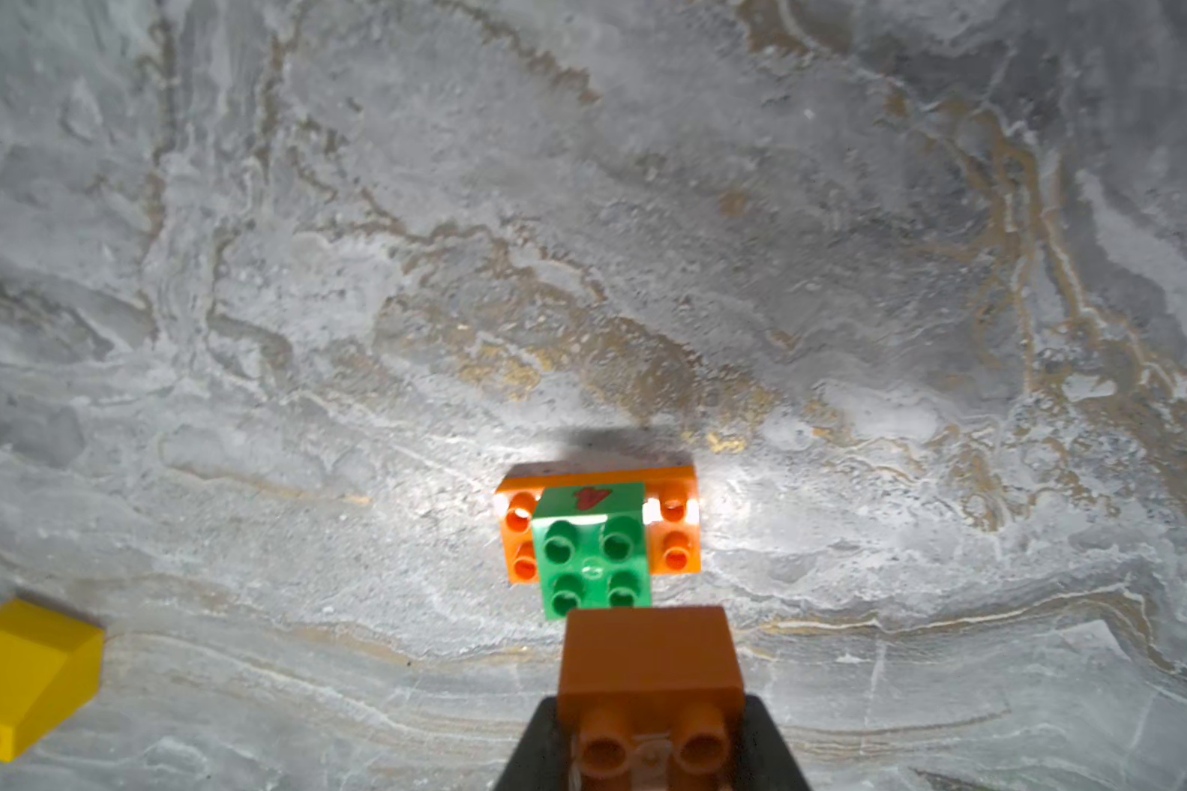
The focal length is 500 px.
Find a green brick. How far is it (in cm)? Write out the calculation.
Position in the image: (589, 535)
Endpoints: (536, 555), (646, 546)
Size in the image = sqrt((646 - 536)^2 + (555 - 546)^2) = 110 px
Physical size: about 3.0 cm
Depth = focal length * physical size / size in the image = 500 * 3.0 / 110 = 13.6 cm
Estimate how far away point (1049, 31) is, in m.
0.128
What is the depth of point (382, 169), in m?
0.139
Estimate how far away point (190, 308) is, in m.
0.151
